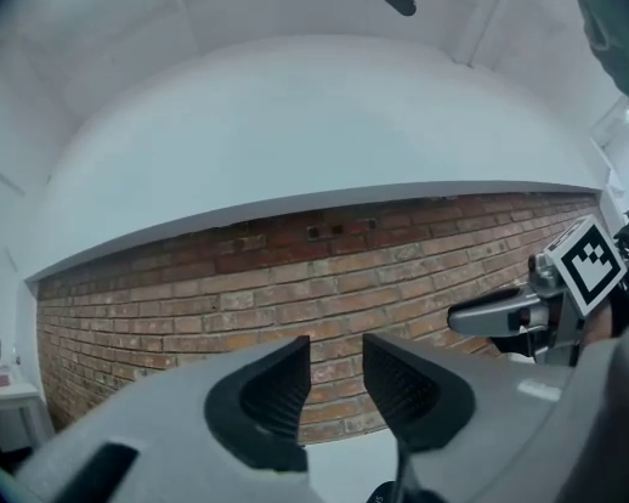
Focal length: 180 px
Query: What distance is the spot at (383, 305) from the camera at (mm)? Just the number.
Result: 499
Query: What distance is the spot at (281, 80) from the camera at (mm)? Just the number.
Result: 668
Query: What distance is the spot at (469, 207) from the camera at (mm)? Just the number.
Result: 580
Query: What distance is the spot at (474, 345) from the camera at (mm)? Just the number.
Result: 429
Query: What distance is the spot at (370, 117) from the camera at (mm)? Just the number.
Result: 549
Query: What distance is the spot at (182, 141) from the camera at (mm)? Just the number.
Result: 568
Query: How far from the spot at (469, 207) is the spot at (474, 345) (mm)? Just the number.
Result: 526
